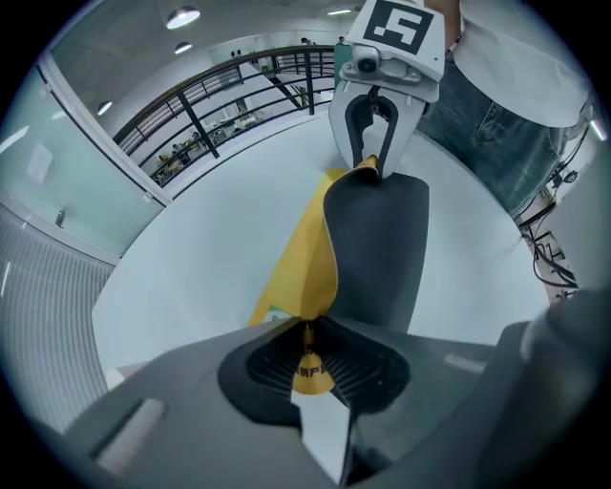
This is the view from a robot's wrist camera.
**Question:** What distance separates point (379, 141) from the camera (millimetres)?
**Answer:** ~214 mm

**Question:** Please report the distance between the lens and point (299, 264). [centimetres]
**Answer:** ~15 cm

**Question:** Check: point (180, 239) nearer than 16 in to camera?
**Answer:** yes

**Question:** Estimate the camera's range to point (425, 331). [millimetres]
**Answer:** ~110 mm

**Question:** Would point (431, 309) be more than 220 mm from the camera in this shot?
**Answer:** no

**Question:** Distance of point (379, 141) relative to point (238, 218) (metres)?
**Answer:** ~0.27 m

